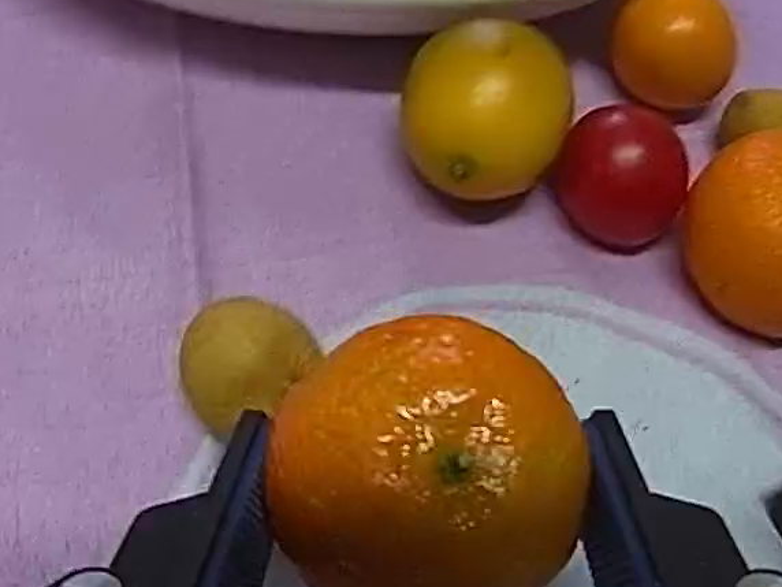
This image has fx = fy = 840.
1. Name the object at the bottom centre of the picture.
an orange citrus fruit
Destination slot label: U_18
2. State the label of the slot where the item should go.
U_18
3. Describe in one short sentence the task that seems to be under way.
The gripper is picking up or placing a fruit at a white plate.
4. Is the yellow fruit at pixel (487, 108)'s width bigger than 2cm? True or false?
True
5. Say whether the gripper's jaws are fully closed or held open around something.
held open around an object
